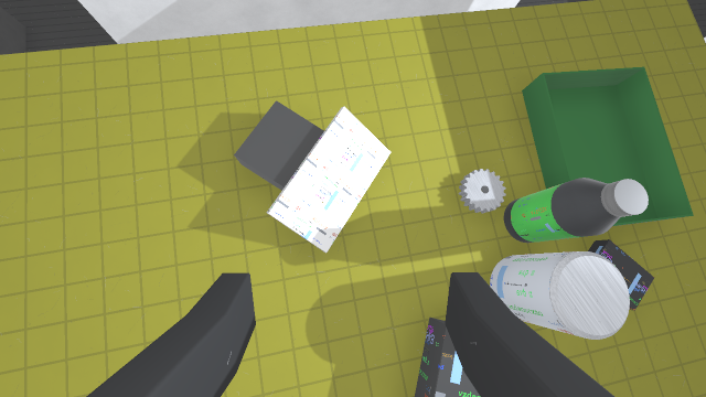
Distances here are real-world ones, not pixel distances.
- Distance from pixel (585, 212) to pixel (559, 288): 0.073 m
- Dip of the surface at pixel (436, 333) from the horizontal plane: 90 degrees
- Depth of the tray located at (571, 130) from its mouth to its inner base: 0.039 m
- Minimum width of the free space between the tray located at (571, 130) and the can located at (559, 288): 0.049 m
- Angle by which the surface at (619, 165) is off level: 0 degrees
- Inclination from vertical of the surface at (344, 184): 62 degrees
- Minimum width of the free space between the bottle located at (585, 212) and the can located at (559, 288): 0.017 m
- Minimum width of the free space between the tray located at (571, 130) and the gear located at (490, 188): 0.064 m
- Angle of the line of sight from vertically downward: 13 degrees
